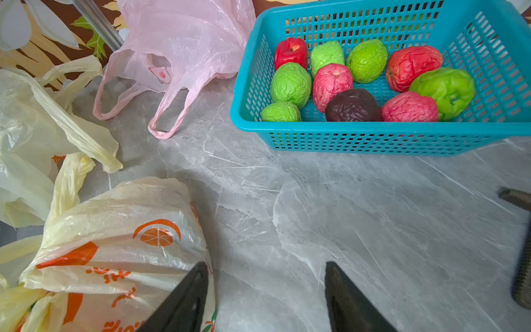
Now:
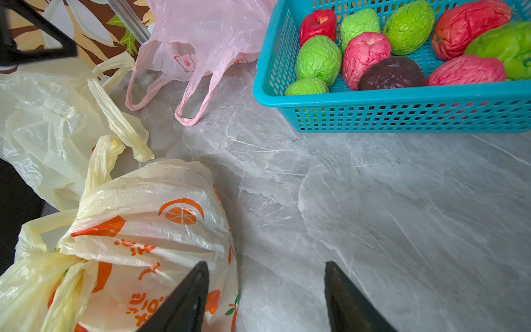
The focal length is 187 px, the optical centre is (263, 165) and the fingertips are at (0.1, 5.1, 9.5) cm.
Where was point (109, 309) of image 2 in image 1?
out of view
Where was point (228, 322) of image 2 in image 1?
out of view
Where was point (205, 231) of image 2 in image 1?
[182, 252]
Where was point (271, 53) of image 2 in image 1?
[248, 78]
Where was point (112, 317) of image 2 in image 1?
out of view
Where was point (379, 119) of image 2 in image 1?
[342, 143]
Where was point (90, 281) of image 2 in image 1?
[59, 315]
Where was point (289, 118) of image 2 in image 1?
[264, 138]
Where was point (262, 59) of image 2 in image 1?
[239, 83]
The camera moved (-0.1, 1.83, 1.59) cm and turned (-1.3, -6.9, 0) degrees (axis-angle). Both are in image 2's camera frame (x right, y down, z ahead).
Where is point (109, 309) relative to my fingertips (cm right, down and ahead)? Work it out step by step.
In image 1: out of view, so can't triangulate
Depth by eye: about 15.5 cm
Right of the camera: about -12.9 cm
Down from the camera: about 11.2 cm
From the fingertips = (right, down, depth) - fingertips = (-12.9, 11.2, 15.5) - (0.1, 5.1, 9.5) = (-13.0, 6.1, 6.0) cm
Between the fingers? no
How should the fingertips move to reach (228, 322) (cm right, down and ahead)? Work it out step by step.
In image 1: out of view, so can't triangulate
Depth by eye: about 21.9 cm
Right of the camera: about -4.1 cm
Down from the camera: about 17.2 cm
From the fingertips = (right, down, depth) - fingertips = (-4.1, 17.2, 21.9) - (0.1, 5.1, 9.5) = (-4.2, 12.1, 12.4) cm
Between the fingers? no
